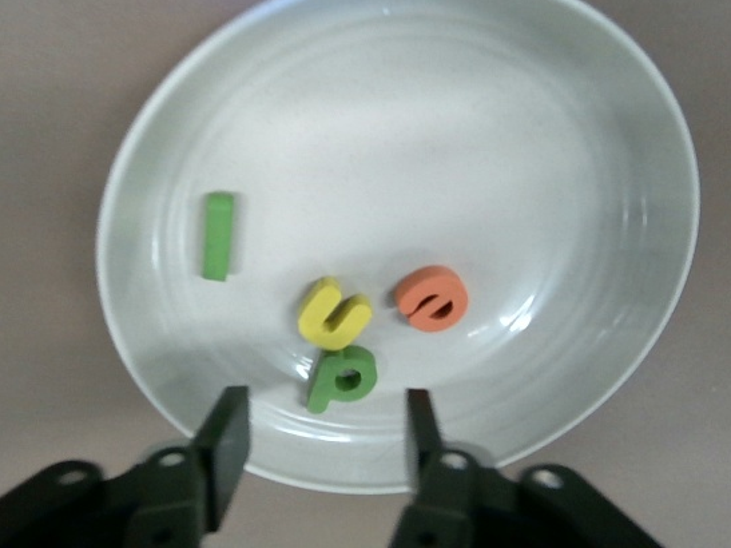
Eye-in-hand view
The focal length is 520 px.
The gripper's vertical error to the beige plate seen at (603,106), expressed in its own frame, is 10 cm up.
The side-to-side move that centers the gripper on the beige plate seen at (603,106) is 9 cm to the right.
